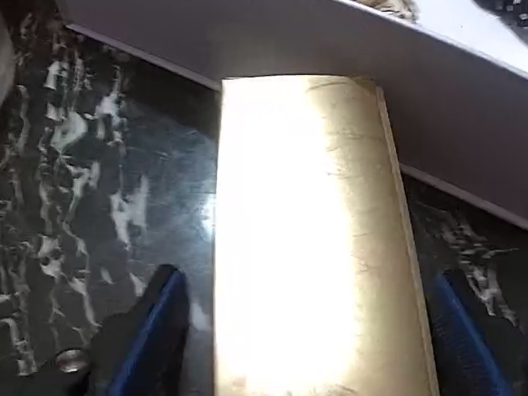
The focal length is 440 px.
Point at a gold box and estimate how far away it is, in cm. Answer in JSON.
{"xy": [325, 359], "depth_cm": 7.9}
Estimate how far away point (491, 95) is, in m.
0.108
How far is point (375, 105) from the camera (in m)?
0.116
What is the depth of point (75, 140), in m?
0.149
